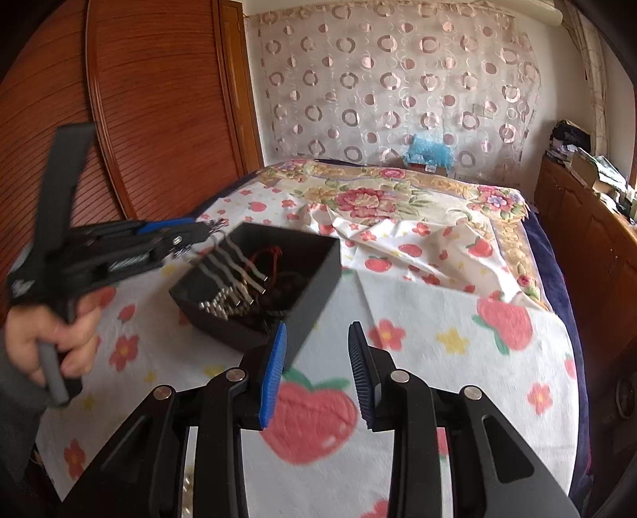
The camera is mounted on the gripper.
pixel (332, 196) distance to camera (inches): 41.6
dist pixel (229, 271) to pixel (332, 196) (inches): 34.0
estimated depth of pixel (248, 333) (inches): 6.6
